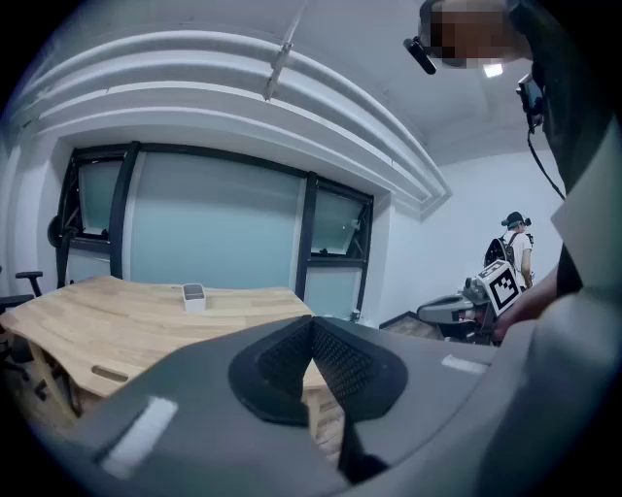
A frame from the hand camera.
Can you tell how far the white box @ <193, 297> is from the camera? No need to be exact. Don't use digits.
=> five hundred forty-eight millimetres
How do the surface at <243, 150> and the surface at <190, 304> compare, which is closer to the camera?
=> the surface at <190, 304>
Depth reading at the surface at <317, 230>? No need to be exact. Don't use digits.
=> one thousand eight hundred eight millimetres
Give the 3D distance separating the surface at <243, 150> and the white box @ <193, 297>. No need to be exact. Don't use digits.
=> one thousand two hundred eight millimetres
